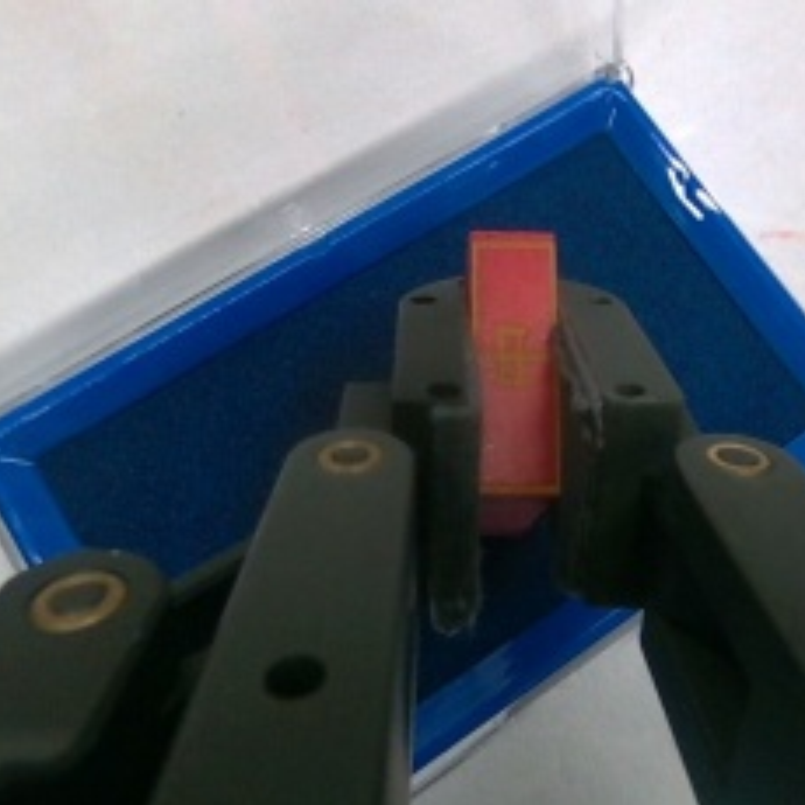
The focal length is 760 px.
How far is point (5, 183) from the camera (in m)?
0.149
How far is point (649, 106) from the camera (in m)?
0.161
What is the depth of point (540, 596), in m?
0.121
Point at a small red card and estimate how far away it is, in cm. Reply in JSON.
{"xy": [516, 376], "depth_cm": 10.2}
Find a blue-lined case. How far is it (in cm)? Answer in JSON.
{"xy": [236, 456], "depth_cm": 12.5}
